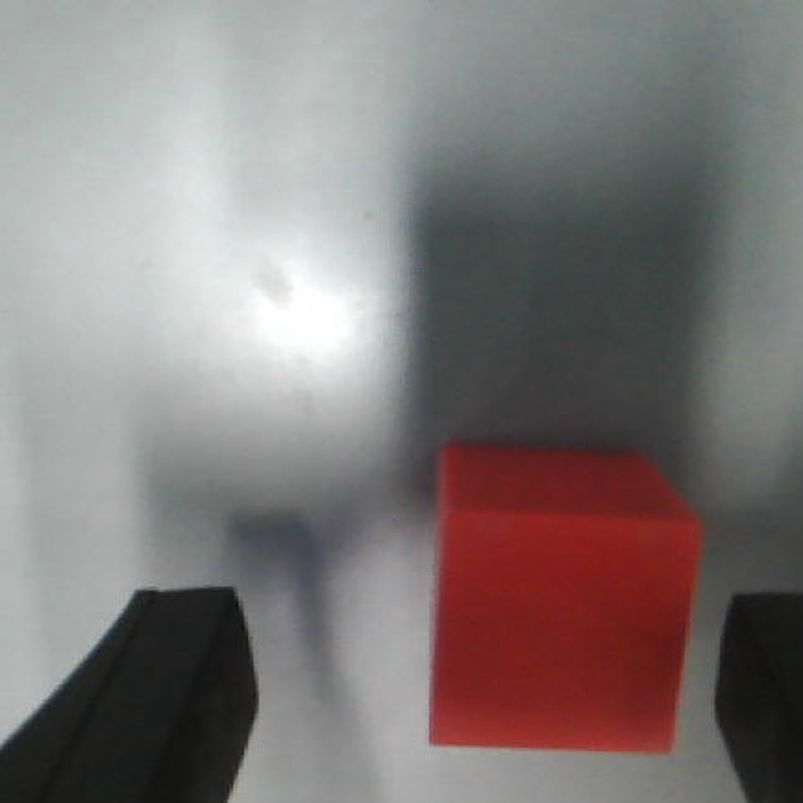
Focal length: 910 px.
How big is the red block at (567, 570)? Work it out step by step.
Real size: about 4.5 cm
Edges: (560, 748), (572, 452)
Apparent size = sqrt((572 - 560)^2 + (748 - 452)^2) = 296 px
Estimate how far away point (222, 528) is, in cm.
15.5
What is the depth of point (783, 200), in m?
0.144
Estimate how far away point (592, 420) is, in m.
0.151
